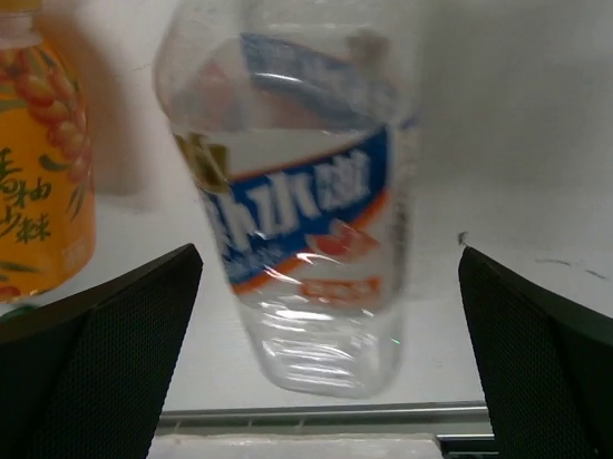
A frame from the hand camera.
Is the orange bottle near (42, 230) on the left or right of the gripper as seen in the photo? Left
